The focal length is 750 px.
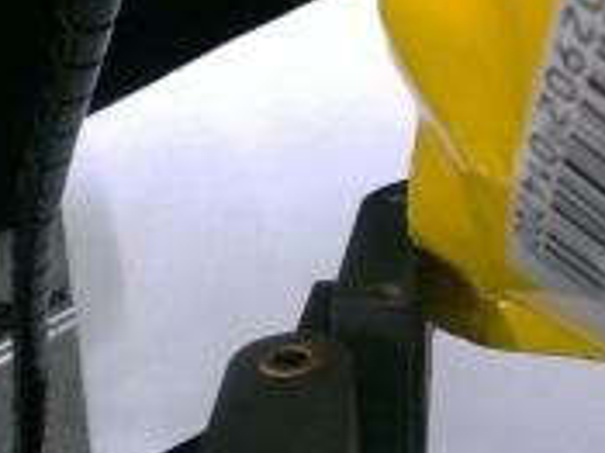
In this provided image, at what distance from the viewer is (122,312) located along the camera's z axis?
0.32 meters

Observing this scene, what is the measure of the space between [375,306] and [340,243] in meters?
0.21

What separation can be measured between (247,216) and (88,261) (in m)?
0.07

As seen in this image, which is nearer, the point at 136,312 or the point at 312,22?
the point at 136,312

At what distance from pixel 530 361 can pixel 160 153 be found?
21.2 cm

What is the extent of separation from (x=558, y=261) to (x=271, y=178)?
0.888 ft

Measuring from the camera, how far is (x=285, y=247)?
11.98 inches

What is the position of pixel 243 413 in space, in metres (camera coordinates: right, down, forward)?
(-0.005, 0.016, 0.068)

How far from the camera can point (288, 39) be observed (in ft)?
1.27

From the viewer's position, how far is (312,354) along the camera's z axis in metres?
0.08

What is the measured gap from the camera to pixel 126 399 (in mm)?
294

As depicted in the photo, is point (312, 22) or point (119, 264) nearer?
point (119, 264)

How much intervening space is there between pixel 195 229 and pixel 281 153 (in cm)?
4.9

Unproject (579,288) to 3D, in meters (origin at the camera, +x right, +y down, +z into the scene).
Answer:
(0.025, 0.006, 0.064)

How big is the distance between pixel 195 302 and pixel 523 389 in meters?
0.14

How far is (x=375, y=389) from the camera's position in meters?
0.08

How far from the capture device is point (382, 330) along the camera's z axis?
0.08 meters

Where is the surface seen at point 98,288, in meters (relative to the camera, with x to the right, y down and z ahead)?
(-0.082, 0.025, 0.336)

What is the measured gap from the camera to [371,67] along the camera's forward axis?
1.142 ft

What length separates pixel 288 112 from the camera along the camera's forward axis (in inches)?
13.89
